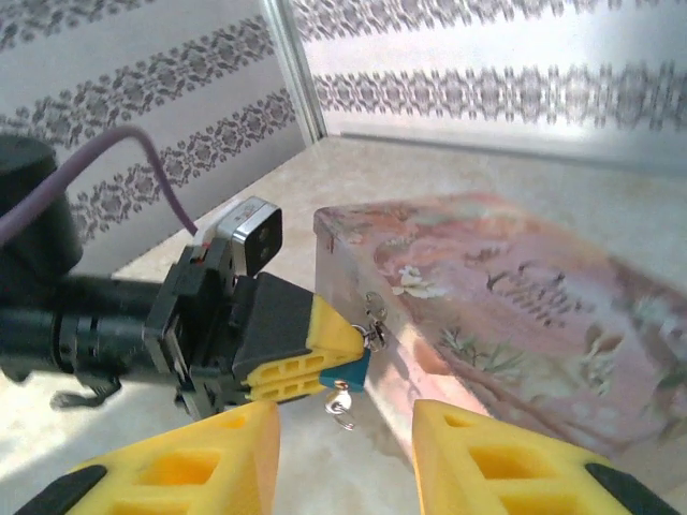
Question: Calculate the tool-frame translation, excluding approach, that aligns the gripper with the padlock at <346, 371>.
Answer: right by 0.1 centimeters / down by 8.0 centimeters

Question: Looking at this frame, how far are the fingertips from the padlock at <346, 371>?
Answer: 13.6 centimeters

